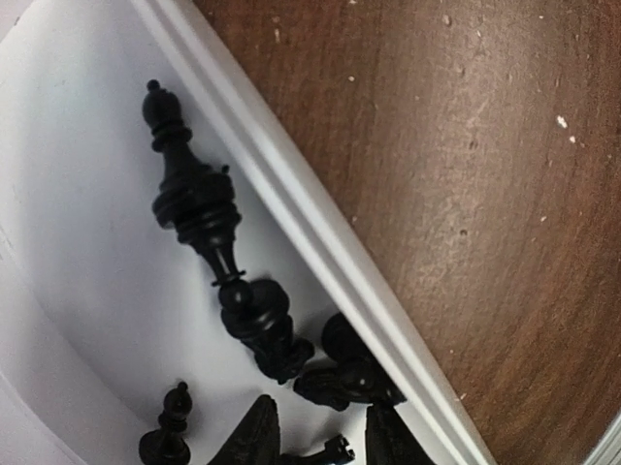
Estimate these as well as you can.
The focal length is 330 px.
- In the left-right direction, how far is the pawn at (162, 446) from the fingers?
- 5.5 cm left
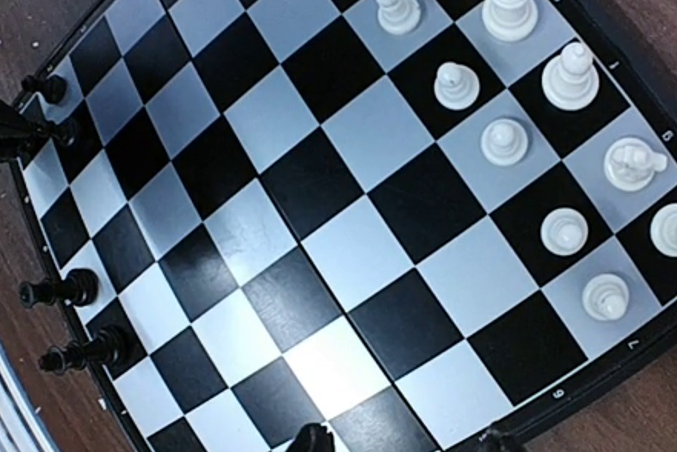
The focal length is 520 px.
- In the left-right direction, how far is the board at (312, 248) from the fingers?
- 3.3 cm left
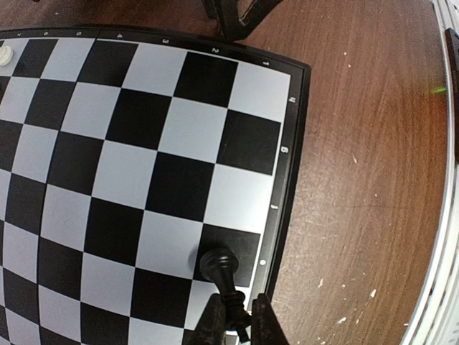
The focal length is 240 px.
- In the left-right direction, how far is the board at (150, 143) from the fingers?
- 4.7 cm left
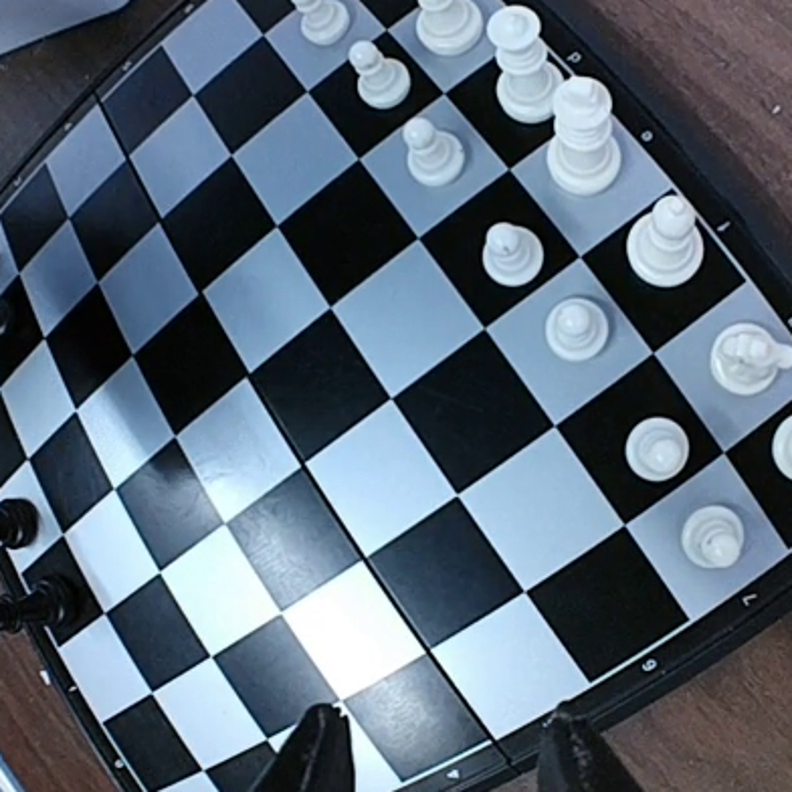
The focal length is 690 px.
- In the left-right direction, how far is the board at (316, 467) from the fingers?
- 3.5 cm left
